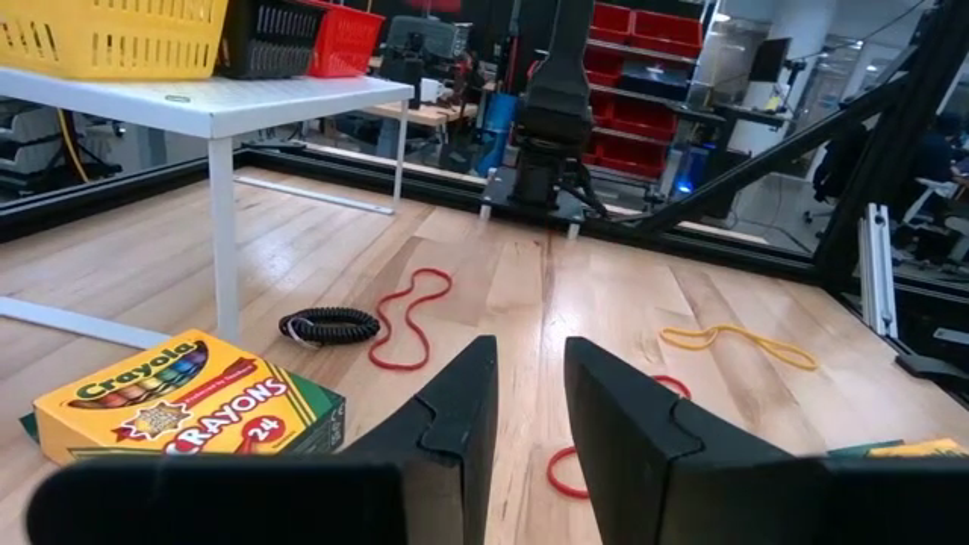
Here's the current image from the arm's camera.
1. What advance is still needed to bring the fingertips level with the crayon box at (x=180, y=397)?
7.9 cm
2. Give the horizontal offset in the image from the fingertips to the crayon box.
14.0 cm to the left
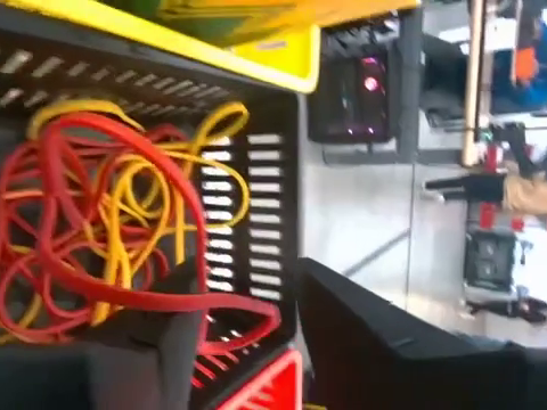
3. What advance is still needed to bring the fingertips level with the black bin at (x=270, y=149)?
6.0 cm
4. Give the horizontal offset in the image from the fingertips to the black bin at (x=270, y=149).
1.0 cm to the right
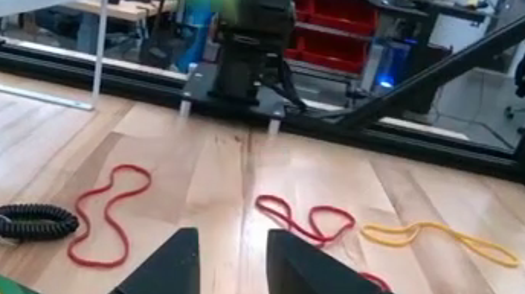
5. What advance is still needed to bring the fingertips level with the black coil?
18.4 cm
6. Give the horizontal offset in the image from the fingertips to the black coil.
11.2 cm to the left
